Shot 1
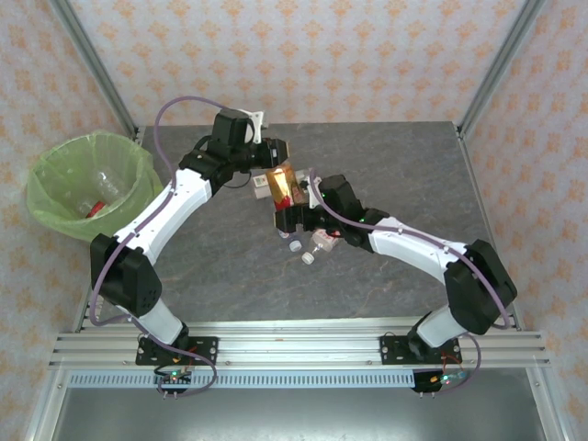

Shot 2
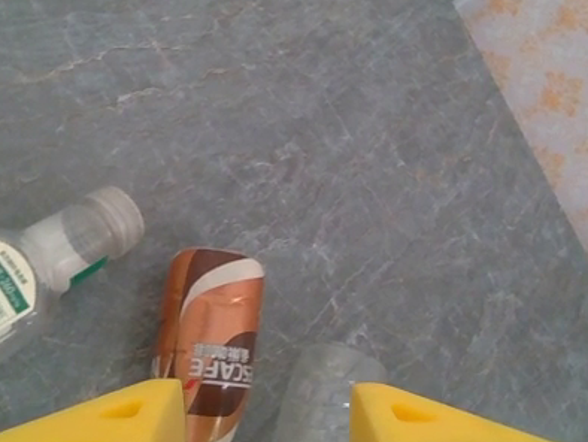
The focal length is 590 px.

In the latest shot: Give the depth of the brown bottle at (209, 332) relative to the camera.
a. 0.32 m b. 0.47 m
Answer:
a
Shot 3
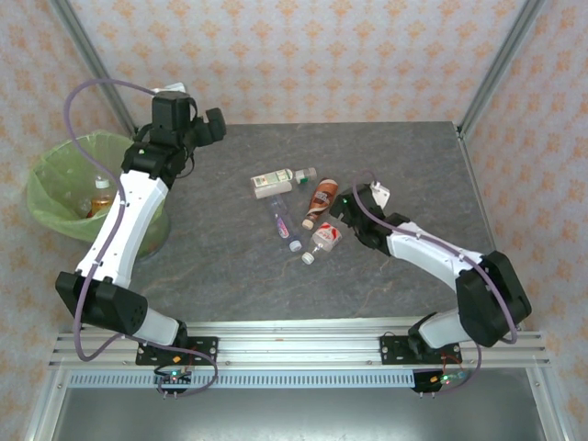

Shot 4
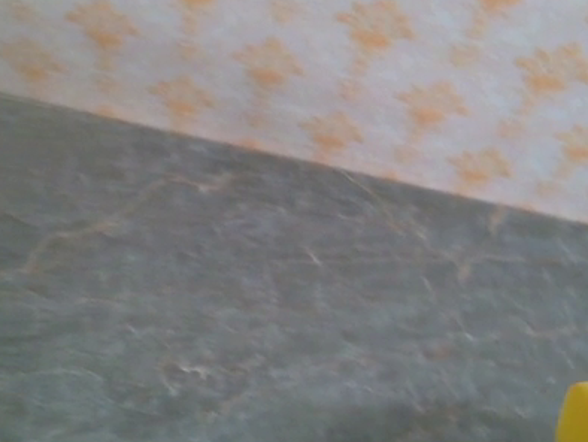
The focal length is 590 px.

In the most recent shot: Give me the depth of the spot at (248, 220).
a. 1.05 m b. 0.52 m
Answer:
b
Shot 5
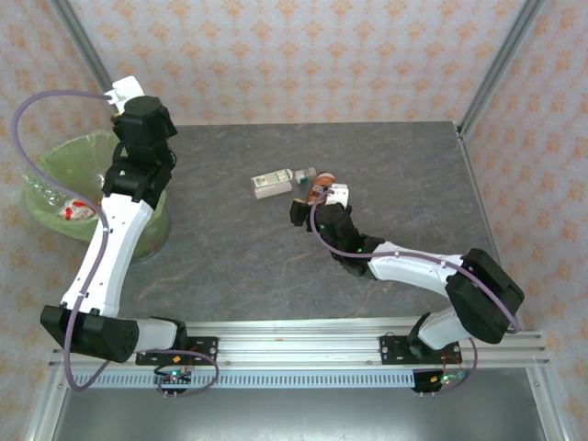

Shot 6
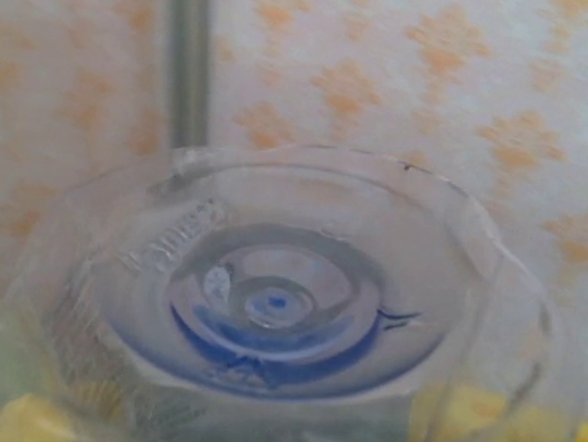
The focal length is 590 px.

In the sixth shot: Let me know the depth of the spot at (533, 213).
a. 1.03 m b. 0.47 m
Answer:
b
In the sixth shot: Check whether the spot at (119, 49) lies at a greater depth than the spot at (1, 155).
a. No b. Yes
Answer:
b
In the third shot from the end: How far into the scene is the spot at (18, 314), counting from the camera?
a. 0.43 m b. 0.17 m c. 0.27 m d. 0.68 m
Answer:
a
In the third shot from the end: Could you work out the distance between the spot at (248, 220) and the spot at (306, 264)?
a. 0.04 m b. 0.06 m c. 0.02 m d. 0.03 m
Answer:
b
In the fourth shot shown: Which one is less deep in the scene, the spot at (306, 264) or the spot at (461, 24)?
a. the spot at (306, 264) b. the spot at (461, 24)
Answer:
b
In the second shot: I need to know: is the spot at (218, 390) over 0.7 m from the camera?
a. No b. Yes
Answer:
a
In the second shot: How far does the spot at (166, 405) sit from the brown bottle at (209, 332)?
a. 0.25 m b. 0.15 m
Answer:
a
